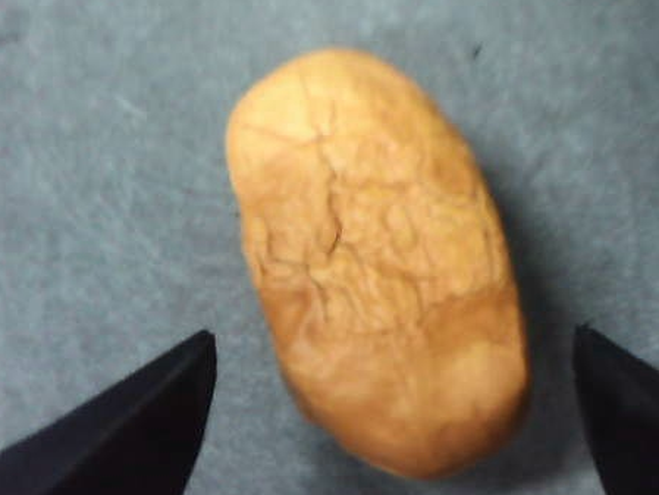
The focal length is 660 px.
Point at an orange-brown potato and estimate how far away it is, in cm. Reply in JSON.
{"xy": [374, 254], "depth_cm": 12.1}
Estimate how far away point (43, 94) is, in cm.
19.6
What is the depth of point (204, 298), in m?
0.168
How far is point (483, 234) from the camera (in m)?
0.122
